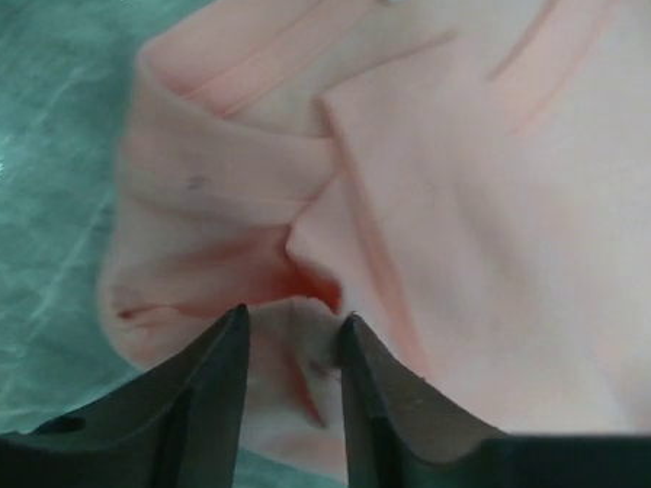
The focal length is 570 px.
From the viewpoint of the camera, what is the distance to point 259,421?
0.17 meters

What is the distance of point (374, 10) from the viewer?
0.530 feet

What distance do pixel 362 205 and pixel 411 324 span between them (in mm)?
48

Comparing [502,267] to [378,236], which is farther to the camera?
[502,267]

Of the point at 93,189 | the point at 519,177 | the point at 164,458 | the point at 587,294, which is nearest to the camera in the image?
the point at 164,458

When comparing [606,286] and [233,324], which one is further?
[606,286]

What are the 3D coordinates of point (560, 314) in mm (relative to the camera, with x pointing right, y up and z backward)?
(92, -28, -223)

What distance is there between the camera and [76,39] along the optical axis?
5.42 inches

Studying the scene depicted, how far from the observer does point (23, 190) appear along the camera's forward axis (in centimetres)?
14.5

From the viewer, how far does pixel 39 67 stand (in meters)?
0.14

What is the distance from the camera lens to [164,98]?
0.459ft

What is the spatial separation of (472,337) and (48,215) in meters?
0.15

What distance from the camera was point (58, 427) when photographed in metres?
0.07

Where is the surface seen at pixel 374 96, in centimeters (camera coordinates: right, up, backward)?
(1.4, 4.4, -17.0)

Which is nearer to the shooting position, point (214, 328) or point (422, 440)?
point (422, 440)

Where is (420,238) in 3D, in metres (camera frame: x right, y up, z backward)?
(0.031, 0.002, -0.189)

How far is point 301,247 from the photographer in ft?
0.56

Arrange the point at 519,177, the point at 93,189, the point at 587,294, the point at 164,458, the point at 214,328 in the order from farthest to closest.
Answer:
the point at 587,294
the point at 519,177
the point at 93,189
the point at 214,328
the point at 164,458

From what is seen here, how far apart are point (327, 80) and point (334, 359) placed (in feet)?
0.26

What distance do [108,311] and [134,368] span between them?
0.088 ft

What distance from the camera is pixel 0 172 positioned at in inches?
5.57

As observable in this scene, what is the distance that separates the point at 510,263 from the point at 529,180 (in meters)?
0.03

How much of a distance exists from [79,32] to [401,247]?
111 millimetres
